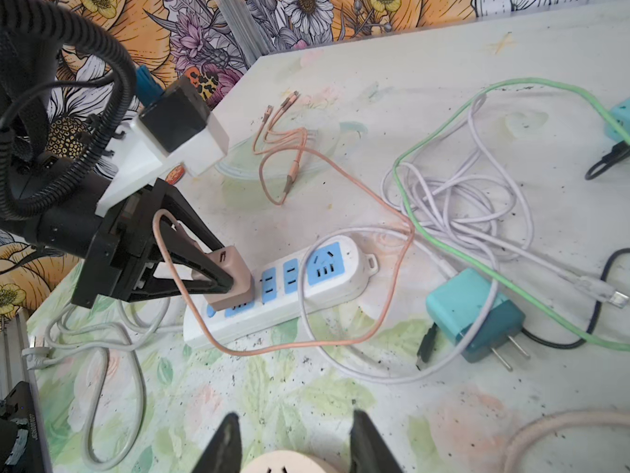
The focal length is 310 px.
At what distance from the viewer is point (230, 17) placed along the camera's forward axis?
2.368 ft

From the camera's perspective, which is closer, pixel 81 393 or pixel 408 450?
pixel 408 450

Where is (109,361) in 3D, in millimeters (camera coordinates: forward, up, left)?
(370, -146, 259)

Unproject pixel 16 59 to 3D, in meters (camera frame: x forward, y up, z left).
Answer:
(0.154, 0.085, 0.153)

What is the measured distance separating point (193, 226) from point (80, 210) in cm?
8.1

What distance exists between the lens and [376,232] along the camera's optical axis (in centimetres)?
31.2

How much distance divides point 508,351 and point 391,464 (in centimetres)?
18.0

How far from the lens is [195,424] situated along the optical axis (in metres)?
0.275

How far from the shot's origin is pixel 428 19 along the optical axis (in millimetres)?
516

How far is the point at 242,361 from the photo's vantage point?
0.958ft

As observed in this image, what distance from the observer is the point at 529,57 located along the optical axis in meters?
0.358

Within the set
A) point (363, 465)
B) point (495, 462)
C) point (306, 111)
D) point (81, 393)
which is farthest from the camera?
point (306, 111)

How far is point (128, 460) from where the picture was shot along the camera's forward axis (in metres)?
0.283

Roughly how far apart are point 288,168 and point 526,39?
0.994 ft

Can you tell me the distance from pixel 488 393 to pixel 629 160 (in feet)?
0.647

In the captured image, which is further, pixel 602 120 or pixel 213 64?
pixel 213 64

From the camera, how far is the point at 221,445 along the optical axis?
74mm

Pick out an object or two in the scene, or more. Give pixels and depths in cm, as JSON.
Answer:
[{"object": "pink plug", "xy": [241, 290], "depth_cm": 26.8}, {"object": "teal charger", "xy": [471, 316], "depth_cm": 20.5}]
